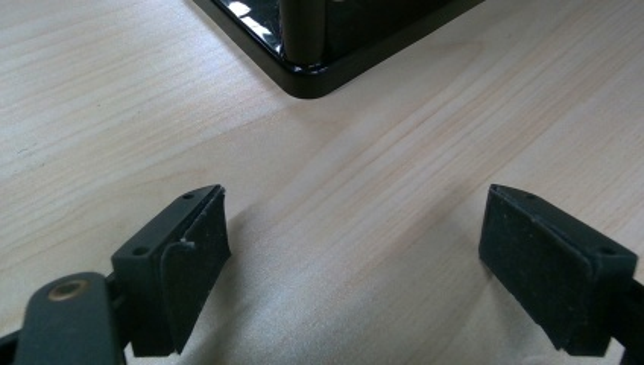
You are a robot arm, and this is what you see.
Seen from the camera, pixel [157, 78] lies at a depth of 13.6 centimeters.
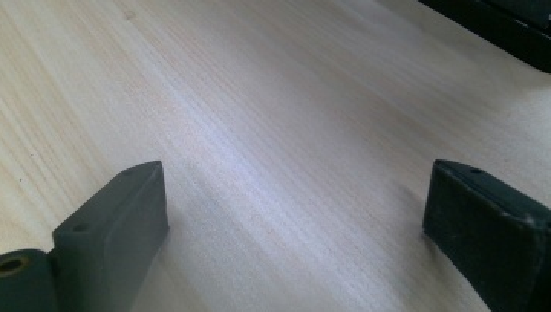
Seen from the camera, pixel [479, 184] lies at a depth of 7.4 centimeters.
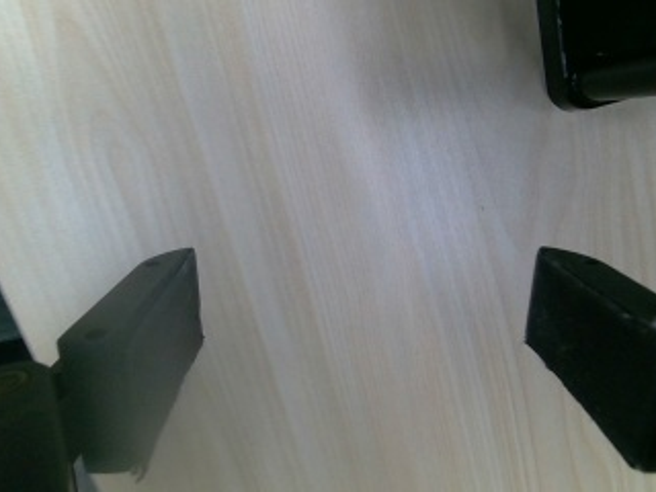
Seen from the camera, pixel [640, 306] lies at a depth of 7.1 centimeters.
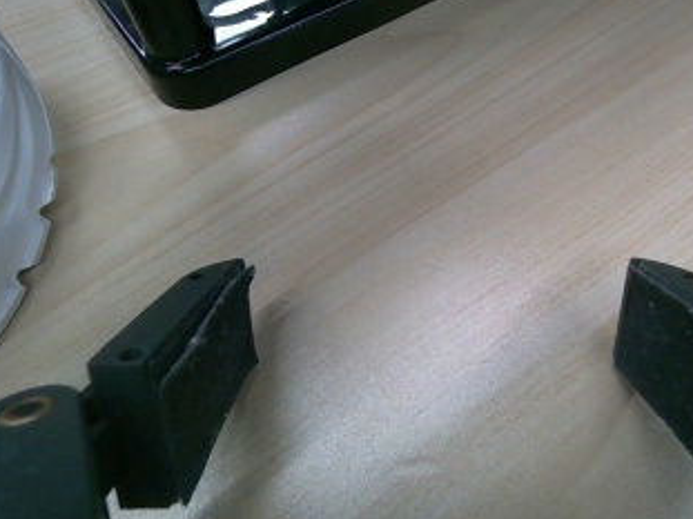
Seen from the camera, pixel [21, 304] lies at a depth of 11.6 centimeters.
